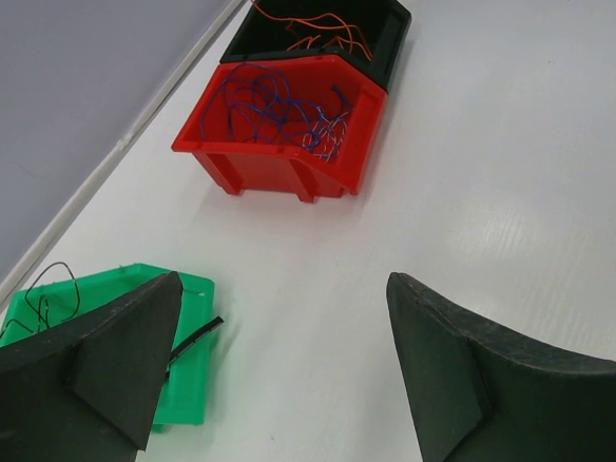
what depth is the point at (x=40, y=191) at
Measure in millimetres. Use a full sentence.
The point at (x=40, y=191) appears at a camera distance of 521 mm.
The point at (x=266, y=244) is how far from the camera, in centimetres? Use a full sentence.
In this image, the depth of the point at (x=266, y=244) is roughly 40.1 cm.
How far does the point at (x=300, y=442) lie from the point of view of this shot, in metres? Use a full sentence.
The range from the camera to the point at (x=300, y=442) is 0.299 m.
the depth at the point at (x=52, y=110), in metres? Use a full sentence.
From the lens, the point at (x=52, y=110) is about 0.505 m away.
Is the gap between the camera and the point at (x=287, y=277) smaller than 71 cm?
Yes
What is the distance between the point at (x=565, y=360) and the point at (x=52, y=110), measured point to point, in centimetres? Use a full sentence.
The point at (x=52, y=110) lies at a distance from the point at (x=565, y=360) of about 59.2 cm.
